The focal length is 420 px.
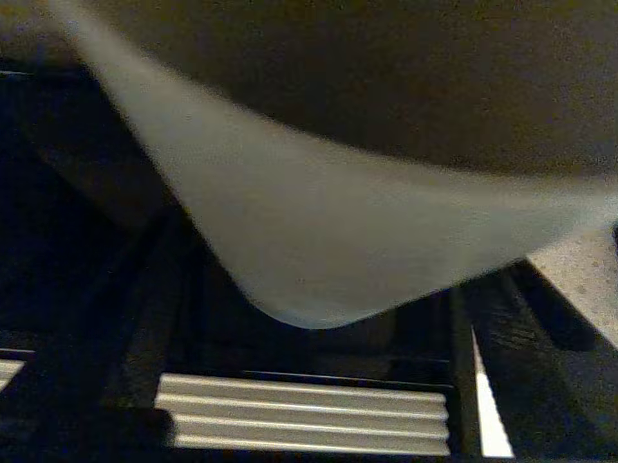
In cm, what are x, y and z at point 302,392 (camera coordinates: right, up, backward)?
(-0.2, -4.9, -12.8)

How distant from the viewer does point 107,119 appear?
0.16m

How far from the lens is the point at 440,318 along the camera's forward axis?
14.4 cm

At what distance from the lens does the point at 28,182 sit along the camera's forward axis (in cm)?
12.0

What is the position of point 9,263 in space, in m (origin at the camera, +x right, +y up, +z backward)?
(-0.094, -0.010, -0.125)

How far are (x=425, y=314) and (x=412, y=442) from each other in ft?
0.13

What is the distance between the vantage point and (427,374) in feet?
0.45

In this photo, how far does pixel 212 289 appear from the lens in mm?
138

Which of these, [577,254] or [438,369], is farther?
[577,254]

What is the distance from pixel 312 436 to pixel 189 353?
45mm

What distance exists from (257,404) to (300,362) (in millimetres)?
18

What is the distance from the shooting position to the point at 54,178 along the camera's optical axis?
13.4 centimetres

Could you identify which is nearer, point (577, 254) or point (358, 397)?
point (358, 397)

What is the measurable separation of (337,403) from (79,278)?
0.304 ft

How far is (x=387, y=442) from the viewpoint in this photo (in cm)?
12.5

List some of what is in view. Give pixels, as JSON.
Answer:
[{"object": "pale rounded cup", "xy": [323, 244]}]

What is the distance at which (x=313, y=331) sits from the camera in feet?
0.45
